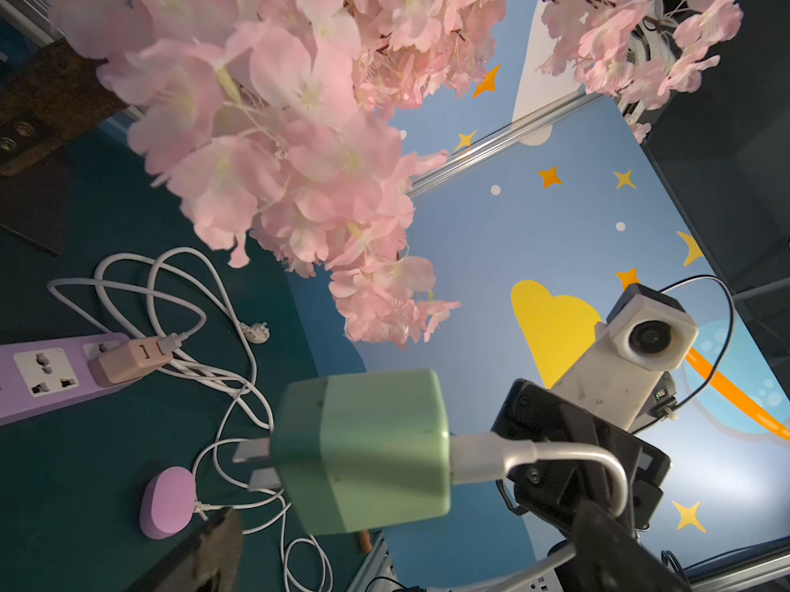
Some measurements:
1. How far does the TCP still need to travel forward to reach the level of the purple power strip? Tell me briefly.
Approx. 13.7 centimeters.
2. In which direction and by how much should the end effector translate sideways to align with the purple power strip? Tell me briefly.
27.8 centimeters left.
